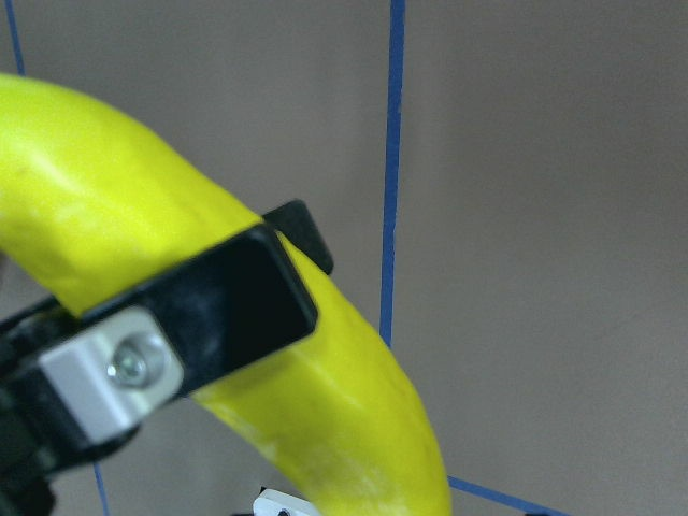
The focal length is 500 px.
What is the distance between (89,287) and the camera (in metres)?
0.094

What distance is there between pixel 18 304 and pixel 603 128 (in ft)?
2.202

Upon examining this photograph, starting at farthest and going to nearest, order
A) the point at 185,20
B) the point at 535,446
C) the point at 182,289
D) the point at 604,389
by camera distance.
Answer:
the point at 185,20, the point at 535,446, the point at 604,389, the point at 182,289

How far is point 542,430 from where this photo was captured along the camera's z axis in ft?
1.185

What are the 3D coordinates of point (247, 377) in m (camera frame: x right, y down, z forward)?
(-0.020, 0.026, 0.105)

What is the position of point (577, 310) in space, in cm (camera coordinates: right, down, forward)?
(15.3, 3.5, 32.5)

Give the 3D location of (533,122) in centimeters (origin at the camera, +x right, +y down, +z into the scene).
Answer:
(11.7, -8.3, 30.5)

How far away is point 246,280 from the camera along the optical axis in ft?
0.295

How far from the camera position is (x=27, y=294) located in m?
0.610

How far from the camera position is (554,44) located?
0.945 feet

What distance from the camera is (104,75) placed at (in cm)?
45.0

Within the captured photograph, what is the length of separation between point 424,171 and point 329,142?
76mm

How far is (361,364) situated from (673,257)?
0.264 metres

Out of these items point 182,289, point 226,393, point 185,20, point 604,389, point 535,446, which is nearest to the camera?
point 182,289

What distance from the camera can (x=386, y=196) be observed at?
1.187 ft

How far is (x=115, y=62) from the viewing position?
44.0 centimetres

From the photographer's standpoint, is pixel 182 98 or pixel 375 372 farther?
pixel 182 98

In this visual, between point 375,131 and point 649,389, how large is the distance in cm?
25.0

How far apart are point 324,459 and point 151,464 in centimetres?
57.7

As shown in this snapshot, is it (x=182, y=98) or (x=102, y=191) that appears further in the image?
(x=182, y=98)

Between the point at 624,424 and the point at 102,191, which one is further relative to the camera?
the point at 624,424

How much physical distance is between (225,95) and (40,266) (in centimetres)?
33.1

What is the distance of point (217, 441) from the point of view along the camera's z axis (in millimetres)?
529
